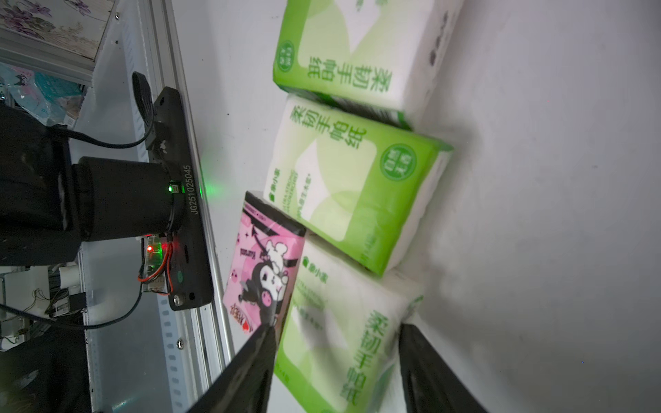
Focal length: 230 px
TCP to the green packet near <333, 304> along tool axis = 0.3 inches
